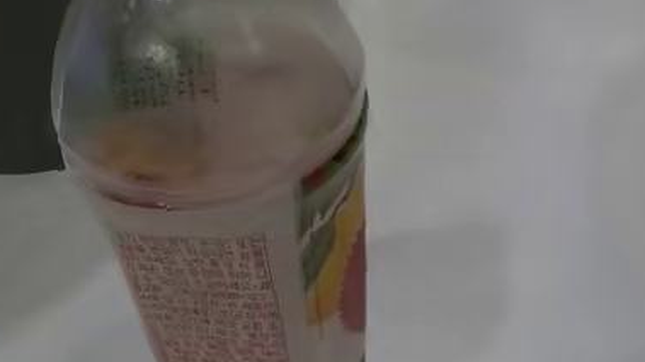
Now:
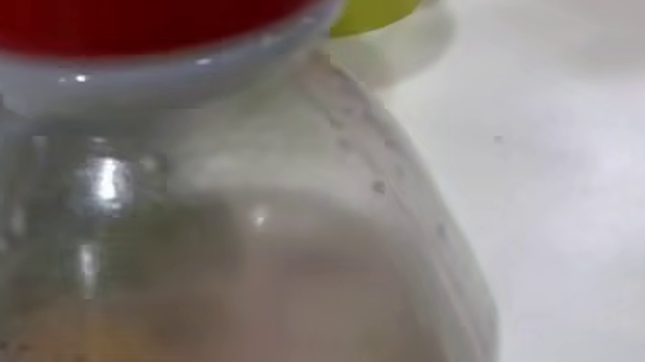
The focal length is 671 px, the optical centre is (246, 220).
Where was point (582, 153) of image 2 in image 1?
[517, 32]
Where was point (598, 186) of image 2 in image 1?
[528, 56]
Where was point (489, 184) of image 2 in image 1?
[438, 61]
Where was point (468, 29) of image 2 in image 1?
out of view
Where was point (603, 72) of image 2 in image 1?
out of view
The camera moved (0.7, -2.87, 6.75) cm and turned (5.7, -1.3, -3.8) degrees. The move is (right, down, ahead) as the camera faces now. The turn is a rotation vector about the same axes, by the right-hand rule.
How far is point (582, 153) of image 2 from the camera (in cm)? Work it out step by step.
In image 1: (517, 32)
Lens distortion: small
With the camera's turn undone = (517, 32) rotated by (-5.7, 1.3, 3.8) degrees = (538, 119)
Disparity in x = 538 - 582 = -44 px
Pixels from centre = 538 - 246 = 292 px
Depth = (focal length * move right - pixels from centre * move ahead) / disparity = (671 * 0.7 - 292 * 6.75) / (-44) = (469.7 - 1971) / (-44) = -1501.3 / (-44) = 34.1 cm
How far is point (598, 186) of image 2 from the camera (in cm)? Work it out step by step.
In image 1: (528, 56)
Lens distortion: small
With the camera's turn undone = (528, 56) rotated by (-5.7, 1.3, 3.8) degrees = (549, 143)
Disparity in x = 549 - 598 = -49 px
Pixels from centre = 549 - 246 = 303 px
Depth = (focal length * move right - pixels from centre * move ahead) / disparity = (671 * 0.7 - 303 * 6.75) / (-49) = (469.7 - 2045.25) / (-49) = -1575.55 / (-49) = 32.2 cm
